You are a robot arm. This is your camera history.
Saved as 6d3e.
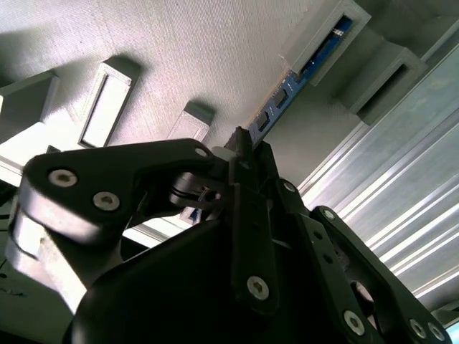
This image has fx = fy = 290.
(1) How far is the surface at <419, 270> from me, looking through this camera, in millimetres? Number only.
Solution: 238
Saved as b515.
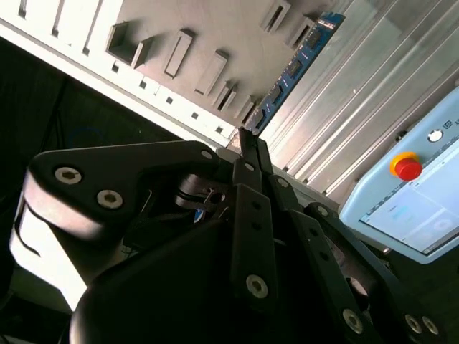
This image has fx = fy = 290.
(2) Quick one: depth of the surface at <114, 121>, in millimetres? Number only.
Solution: 1249
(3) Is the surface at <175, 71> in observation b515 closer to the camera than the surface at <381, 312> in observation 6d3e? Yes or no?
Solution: no
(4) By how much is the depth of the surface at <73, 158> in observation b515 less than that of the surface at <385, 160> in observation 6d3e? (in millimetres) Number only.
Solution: 104
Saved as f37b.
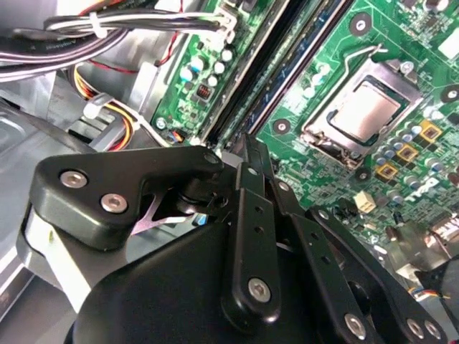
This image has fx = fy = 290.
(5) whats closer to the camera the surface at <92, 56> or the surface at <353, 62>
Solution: surface at <92, 56>
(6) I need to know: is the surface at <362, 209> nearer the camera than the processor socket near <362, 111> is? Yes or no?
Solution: no
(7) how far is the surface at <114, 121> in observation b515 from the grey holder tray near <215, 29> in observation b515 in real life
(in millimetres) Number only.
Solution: 1041
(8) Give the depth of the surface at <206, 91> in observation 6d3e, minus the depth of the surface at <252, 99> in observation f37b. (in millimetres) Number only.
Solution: -27
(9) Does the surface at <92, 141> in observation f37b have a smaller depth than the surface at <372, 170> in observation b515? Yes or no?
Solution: yes
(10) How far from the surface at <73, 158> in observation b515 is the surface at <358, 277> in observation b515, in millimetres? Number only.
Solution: 104
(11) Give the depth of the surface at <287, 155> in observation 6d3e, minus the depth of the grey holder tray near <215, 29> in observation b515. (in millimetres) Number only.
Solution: -152
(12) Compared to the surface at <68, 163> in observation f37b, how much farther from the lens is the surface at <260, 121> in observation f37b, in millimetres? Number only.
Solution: 117
